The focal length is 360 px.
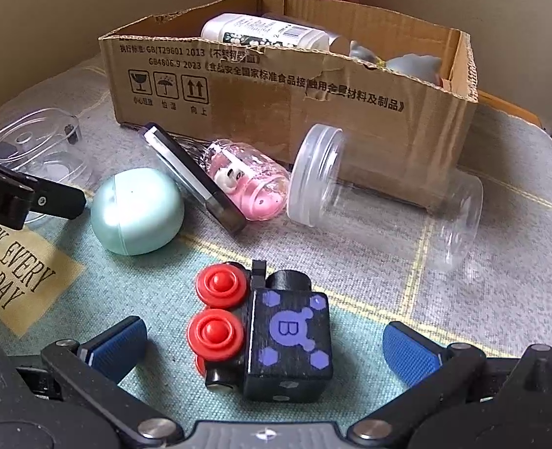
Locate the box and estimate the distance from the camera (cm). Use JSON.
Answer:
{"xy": [328, 98], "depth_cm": 18.7}

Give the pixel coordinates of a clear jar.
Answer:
[381,201]

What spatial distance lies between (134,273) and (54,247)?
2.24 inches

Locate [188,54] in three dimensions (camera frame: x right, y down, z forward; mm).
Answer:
(-53, -104, 203)

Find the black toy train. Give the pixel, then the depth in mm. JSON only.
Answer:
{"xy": [274, 328], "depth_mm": 122}

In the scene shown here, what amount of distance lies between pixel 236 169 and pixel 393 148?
8.6 centimetres

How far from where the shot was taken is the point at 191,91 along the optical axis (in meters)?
0.221

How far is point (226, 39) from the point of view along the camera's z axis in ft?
0.730

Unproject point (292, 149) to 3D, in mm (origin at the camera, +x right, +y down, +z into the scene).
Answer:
(10, -46, 219)

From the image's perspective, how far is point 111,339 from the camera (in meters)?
0.103

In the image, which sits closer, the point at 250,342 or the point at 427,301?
the point at 250,342

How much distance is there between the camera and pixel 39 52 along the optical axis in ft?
1.264

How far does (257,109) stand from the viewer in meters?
0.211

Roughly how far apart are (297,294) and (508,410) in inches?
3.47

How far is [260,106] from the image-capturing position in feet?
0.683

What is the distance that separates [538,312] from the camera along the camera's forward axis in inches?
6.31

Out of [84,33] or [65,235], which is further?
[84,33]

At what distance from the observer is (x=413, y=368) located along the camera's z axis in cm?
10.6

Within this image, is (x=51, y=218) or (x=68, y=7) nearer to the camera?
(x=51, y=218)

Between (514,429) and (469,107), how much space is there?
0.153m
